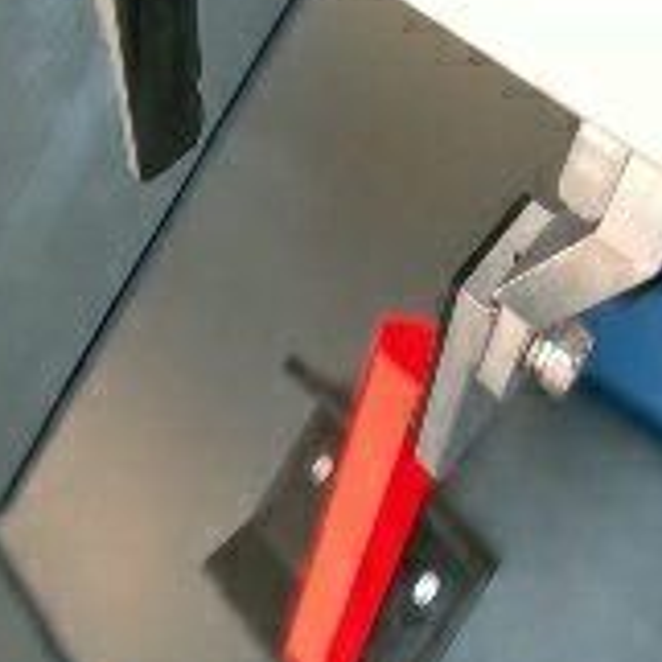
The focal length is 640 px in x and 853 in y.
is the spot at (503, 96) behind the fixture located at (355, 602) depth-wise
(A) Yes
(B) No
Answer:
(A) Yes
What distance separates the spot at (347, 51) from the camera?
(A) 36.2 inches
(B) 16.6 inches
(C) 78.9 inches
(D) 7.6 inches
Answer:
(B) 16.6 inches
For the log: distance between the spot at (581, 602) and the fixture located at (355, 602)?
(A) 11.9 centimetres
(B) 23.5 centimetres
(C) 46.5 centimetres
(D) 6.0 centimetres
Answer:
(A) 11.9 centimetres
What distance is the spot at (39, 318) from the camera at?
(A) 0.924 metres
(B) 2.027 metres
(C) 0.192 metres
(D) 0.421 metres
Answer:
(D) 0.421 metres
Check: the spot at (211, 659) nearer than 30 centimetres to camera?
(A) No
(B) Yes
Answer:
(A) No
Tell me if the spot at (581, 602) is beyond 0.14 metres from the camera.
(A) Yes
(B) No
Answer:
(A) Yes
